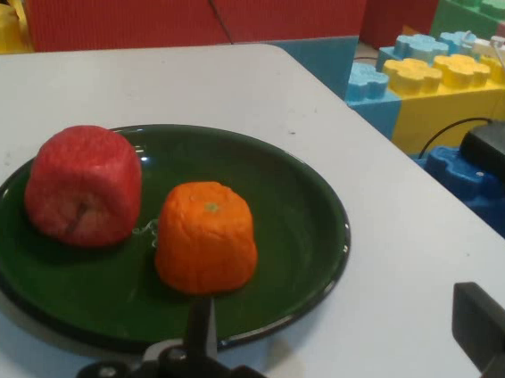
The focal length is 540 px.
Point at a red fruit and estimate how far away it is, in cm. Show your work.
Location: (83, 189)
Edge pixels: (82, 126), (82, 245)
Apparent size = 245 - 126 = 119 px
Actual size: about 7.5 cm
Distance from the camera = focal length * actual size / apparent size = 540 * 7.5 / 119 = 34.0 cm
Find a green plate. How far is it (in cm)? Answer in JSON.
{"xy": [103, 298], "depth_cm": 31.3}
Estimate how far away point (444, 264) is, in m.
0.369
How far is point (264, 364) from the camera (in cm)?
28.7
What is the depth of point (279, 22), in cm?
96.9
